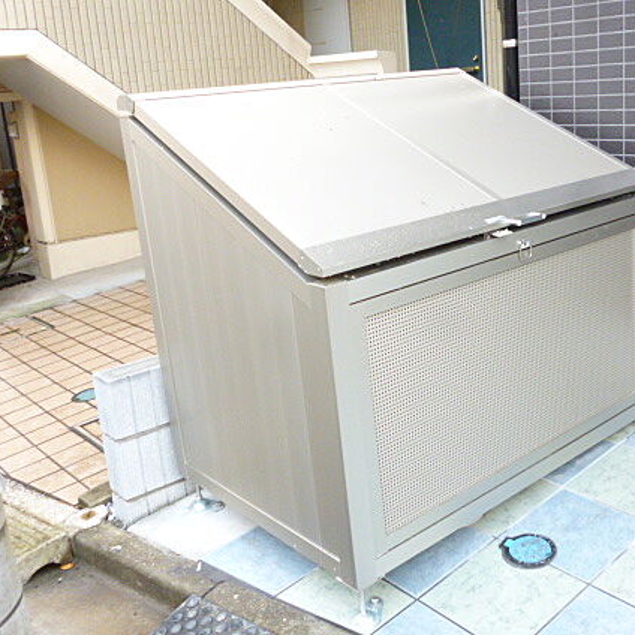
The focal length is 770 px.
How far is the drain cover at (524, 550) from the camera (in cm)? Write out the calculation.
Endpoints: (499, 548), (557, 548)
Physical size ≈ 15.4 cm
Size in pixels = 557 - 499 = 58 px
Depth = focal length × physical size / size in pixels = 770 × 15.4 / 58 = 204.4 cm
